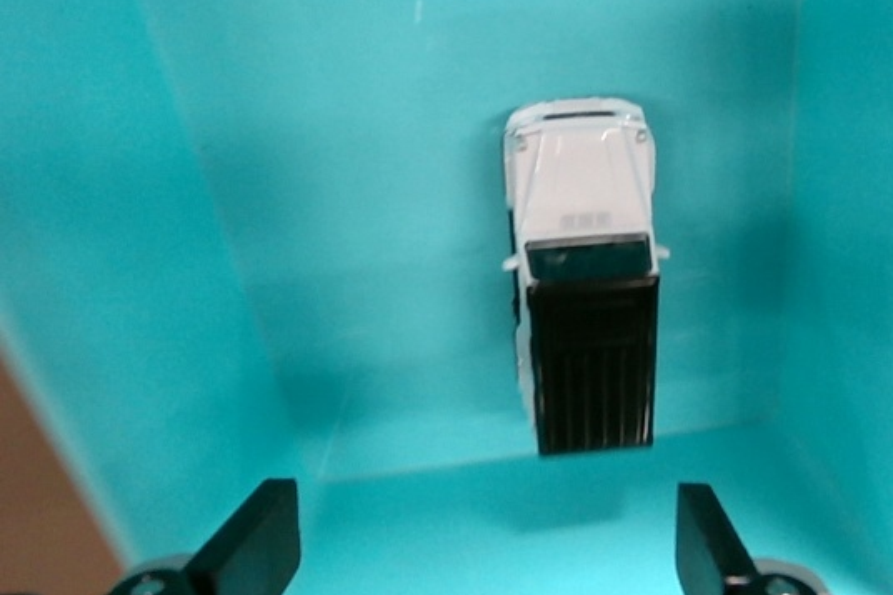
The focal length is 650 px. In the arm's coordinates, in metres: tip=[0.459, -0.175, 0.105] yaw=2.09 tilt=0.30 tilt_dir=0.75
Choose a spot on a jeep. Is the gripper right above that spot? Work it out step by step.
Jeep: pixel (582, 275)
Where the gripper would land: (488, 305)
Gap right in the picture ~ 0.031 m
Gap up in the picture ~ 0.034 m
Picture right, in the arm's axes = (cos(yaw), sin(yaw)) = (cos(2.09), sin(2.09)) = (-0.496, 0.868)
Picture up, in the arm's axes = (-sin(yaw), cos(yaw)) = (-0.868, -0.496)
Move = gap right * picture right + gap up * picture up = 0.031 * (-0.496, 0.868) + 0.034 * (-0.868, -0.496) = (-0.045, 0.010) m
Goal = tip + move = (0.459, -0.175) + (-0.045, 0.010) = (0.414, -0.165) m
Distance to move = sqrt((-0.045)**2 + 0.010**2) = 0.046 m
Lined up (within 0.02 m)? 0.046 >= 0.02, so no
